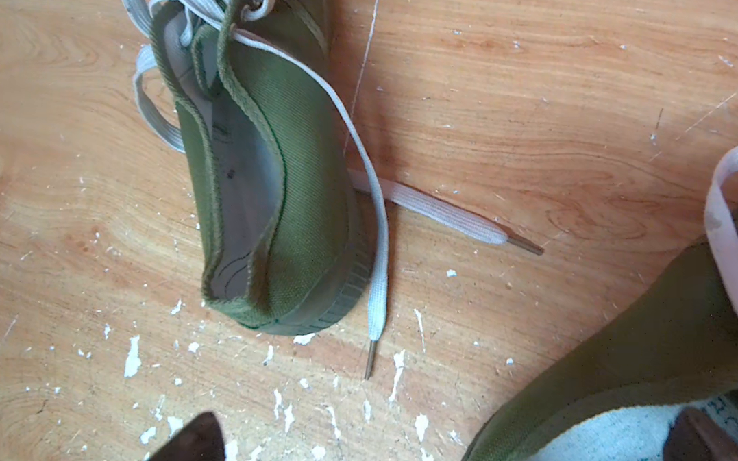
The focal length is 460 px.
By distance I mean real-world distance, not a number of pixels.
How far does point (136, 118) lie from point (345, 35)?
152 millimetres

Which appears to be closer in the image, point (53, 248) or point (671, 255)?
point (671, 255)

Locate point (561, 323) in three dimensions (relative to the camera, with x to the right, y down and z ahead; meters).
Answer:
(0.091, 0.040, 0.210)

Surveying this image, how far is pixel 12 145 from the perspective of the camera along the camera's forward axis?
371mm

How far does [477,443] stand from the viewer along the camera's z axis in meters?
0.171

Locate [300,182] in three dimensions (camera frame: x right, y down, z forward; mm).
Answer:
(-29, -21, 216)

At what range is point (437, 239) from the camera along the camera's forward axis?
0.793 feet

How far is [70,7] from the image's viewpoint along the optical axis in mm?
391

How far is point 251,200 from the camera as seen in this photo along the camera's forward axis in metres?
0.223

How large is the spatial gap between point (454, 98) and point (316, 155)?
0.091 meters

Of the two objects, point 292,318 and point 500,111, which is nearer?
point 292,318

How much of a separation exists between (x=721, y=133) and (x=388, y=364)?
19.7 centimetres

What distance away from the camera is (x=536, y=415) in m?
0.155

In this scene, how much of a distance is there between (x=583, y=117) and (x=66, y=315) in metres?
0.317

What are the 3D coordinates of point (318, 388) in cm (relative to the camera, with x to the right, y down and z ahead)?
(-2.3, 7.2, 24.8)

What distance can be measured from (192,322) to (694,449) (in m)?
0.252

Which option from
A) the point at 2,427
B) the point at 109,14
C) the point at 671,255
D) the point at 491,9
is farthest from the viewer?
the point at 109,14

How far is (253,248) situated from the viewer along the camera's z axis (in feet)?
0.680

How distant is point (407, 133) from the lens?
10.30 inches

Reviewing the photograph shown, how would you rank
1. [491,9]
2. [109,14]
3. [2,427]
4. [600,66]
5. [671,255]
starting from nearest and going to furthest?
[671,255] → [600,66] → [491,9] → [2,427] → [109,14]

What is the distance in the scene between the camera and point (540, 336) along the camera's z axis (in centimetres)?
21.3

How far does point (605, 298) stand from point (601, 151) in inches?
2.73

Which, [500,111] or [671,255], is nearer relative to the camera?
[671,255]
